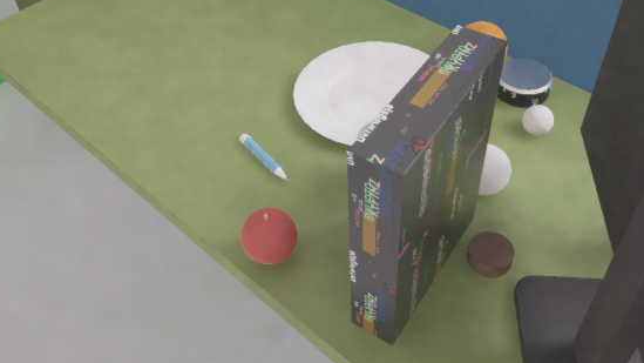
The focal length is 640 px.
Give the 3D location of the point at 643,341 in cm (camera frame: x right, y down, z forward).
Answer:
(28.5, 14.1, 57.5)

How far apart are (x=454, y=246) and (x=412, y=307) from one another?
0.359ft

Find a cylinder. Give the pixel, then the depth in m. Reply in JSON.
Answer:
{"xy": [490, 254], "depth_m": 0.761}

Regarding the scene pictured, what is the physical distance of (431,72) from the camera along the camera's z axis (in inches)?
23.10

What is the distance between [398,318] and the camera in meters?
0.68

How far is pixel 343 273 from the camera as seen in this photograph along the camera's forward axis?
77.8 centimetres

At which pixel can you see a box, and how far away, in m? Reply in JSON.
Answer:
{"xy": [419, 179], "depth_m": 0.545}

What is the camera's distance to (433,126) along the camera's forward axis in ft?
1.77

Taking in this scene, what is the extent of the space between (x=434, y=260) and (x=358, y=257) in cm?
13.1

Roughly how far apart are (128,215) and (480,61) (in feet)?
4.55

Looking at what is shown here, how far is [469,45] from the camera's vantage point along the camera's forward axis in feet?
2.00

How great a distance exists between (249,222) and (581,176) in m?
0.45

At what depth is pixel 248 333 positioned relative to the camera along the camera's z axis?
153.2 cm

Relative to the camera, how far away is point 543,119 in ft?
2.90

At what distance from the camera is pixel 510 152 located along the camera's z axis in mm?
896

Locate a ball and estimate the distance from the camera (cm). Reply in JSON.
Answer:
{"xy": [537, 120], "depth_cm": 88.5}

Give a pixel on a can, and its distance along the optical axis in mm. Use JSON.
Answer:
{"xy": [524, 82], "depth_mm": 939}

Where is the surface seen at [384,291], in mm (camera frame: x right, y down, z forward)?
(62, 109, 644)
